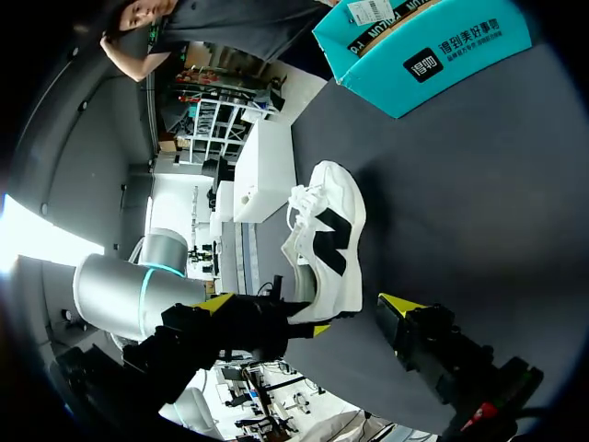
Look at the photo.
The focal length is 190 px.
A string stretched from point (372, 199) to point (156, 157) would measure 570.1 centimeters.
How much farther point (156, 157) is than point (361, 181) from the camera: 337.5 centimeters.
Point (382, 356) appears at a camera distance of 32.2 centimeters.
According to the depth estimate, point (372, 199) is 37.8 centimeters from the camera.
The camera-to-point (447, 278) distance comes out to 23.7 centimeters.
